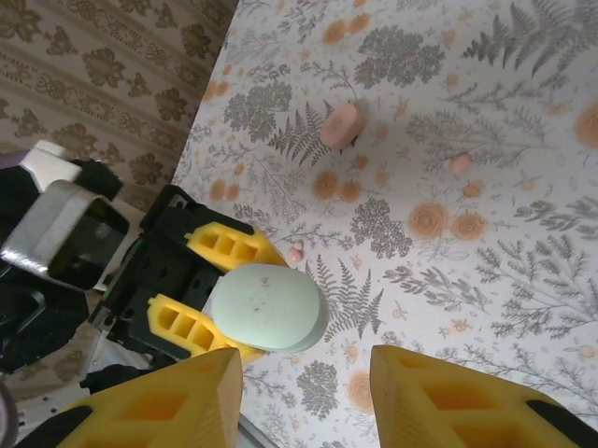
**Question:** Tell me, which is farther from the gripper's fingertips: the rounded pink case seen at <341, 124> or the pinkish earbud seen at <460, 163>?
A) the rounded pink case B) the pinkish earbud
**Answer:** A

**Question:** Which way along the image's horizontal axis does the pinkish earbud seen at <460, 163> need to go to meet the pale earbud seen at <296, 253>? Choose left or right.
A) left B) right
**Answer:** A

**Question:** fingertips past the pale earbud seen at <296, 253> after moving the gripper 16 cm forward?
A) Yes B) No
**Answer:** B

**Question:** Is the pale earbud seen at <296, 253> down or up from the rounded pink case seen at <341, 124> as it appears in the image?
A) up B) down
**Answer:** B

